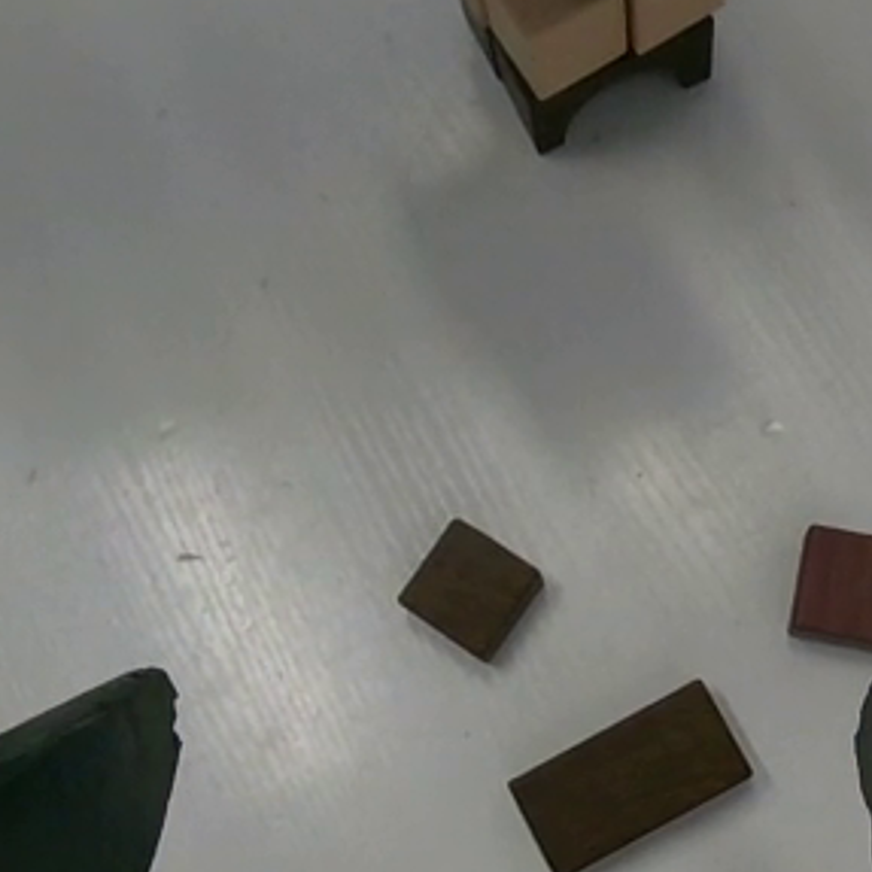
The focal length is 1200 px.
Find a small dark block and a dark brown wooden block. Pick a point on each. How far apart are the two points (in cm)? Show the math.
Small dark block: pixel (852, 587), depth ~ 32.2 cm
Dark brown wooden block: pixel (669, 758), depth ~ 31.8 cm
Offset in the image plane ~ 6.7 cm
Depth offset = 32.2 - 31.8 = 0.4 cm
Straight-line distance = sqrt(offset in the image plane**2 + depth offset**2) = sqrt(6.7**2 + 0.4**2) = 6.7 cm
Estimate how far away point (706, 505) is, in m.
0.344
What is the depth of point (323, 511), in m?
0.356
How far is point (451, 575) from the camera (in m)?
0.335
